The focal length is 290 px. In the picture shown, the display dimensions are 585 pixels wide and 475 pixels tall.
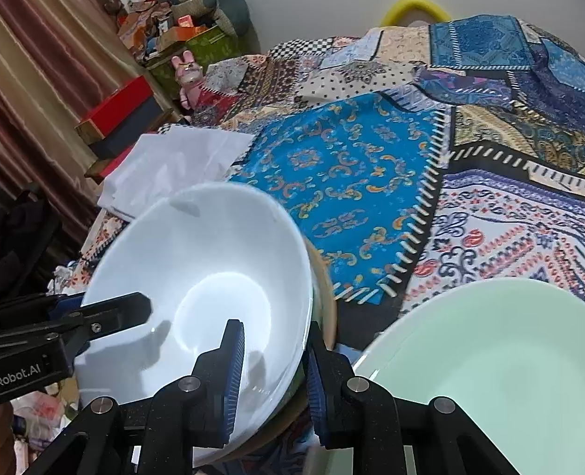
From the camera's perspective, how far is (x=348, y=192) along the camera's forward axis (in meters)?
0.245

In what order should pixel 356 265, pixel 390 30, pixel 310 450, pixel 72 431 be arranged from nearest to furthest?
pixel 72 431
pixel 310 450
pixel 356 265
pixel 390 30

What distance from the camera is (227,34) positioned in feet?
4.158

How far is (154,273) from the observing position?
0.169 metres

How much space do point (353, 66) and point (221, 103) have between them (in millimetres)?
495

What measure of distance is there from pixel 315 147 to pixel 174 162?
0.461 m

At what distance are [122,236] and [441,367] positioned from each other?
0.652 ft

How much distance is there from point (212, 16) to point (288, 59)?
851 mm

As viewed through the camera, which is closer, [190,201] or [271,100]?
[190,201]

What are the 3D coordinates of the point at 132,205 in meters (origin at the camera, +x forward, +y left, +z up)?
(0.602, 0.372, 0.082)

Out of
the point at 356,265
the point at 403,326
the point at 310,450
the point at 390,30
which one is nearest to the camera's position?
the point at 310,450

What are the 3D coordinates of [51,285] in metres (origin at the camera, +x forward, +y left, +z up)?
(0.557, 0.634, -0.114)

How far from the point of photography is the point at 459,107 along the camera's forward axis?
259 millimetres

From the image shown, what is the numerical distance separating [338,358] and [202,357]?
4.6 centimetres

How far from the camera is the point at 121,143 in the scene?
80.5cm

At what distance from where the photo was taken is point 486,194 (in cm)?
18.8

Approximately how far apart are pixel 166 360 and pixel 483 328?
181 millimetres

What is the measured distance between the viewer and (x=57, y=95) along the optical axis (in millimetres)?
978

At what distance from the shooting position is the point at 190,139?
24.91 inches

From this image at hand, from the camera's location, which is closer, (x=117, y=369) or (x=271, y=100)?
(x=117, y=369)

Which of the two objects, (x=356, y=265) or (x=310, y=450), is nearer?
(x=310, y=450)

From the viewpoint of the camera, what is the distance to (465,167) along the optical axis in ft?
0.713

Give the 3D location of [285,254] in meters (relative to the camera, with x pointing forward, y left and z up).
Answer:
(0.135, 0.003, -0.008)
